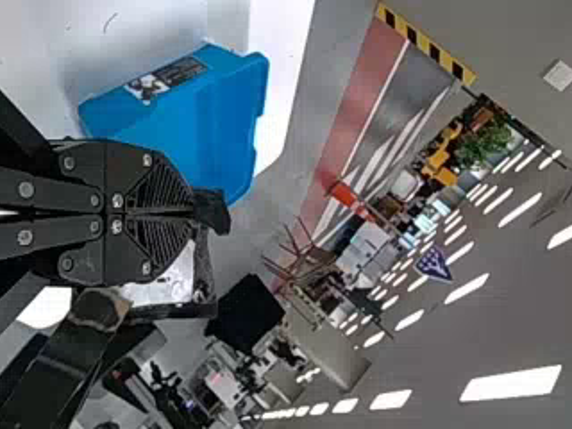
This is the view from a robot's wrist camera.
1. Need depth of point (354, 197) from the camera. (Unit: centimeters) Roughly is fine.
538 cm
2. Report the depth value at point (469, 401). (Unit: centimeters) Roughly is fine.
371 cm
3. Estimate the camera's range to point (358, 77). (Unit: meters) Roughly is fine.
3.20 m
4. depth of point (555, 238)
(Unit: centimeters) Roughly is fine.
458 cm
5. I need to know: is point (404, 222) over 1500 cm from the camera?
no
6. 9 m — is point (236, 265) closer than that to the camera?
yes
